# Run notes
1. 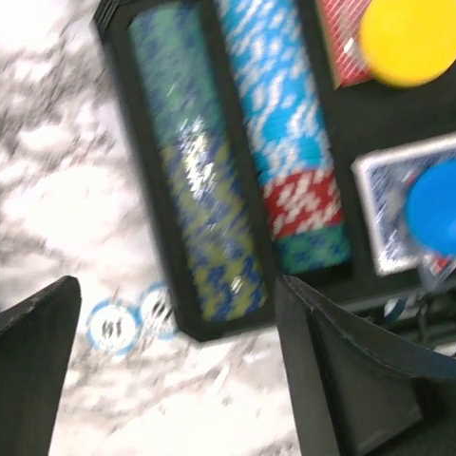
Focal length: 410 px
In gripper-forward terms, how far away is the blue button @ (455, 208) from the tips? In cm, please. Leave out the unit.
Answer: 6.0
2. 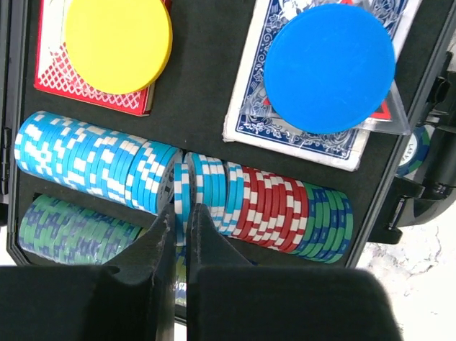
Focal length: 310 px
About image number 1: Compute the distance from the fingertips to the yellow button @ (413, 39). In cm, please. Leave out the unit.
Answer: 16.6
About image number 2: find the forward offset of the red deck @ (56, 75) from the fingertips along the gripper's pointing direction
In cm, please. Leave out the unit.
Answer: 6.3
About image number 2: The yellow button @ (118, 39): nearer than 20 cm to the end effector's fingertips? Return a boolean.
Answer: true
